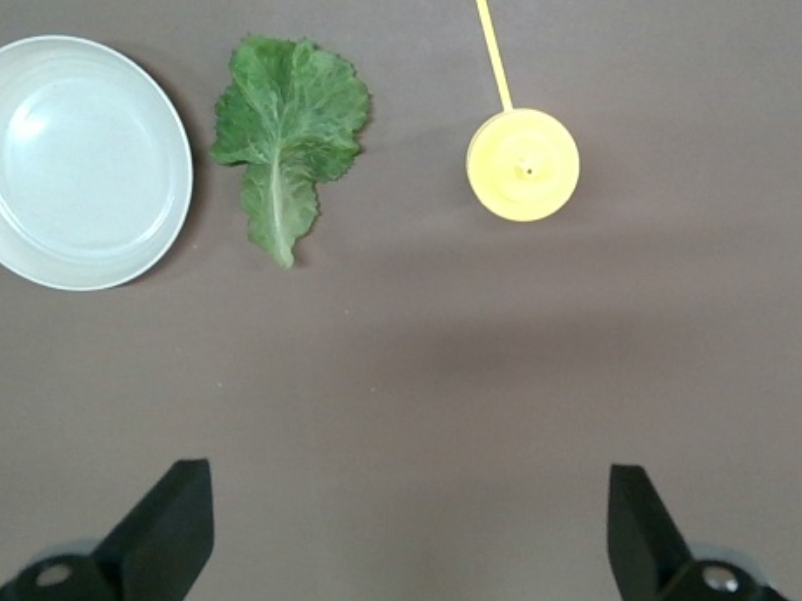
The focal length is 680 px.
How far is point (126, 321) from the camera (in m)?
0.568
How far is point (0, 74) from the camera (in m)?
0.518
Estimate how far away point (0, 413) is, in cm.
58.6
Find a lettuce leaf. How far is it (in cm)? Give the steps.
Pixel: (292, 112)
Edges: (243, 207), (322, 50)
Span in the image = sqrt((322 - 243)^2 + (207 - 50)^2) = 176 px
Real span ≈ 13.8 cm
Distance from the camera = focal length * real span / span in the image = 680 * 13.8 / 176 = 53.3 cm
